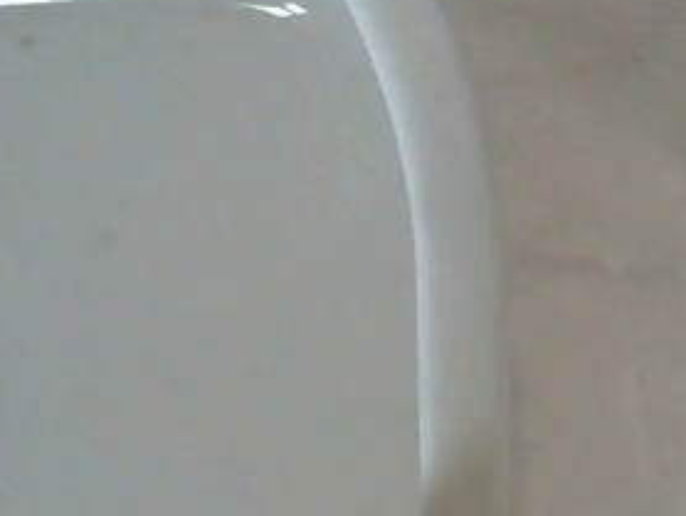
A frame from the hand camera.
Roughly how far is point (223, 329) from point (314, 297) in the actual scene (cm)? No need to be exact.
2
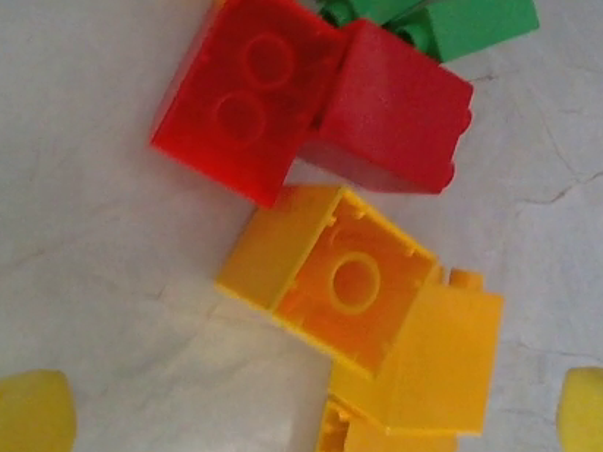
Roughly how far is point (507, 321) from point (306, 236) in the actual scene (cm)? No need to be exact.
11
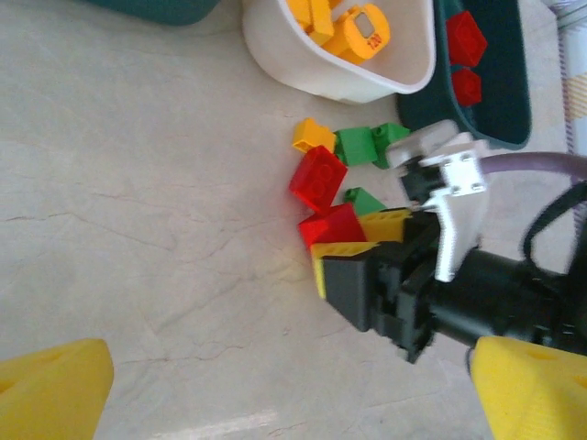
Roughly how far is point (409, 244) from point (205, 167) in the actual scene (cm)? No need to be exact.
14
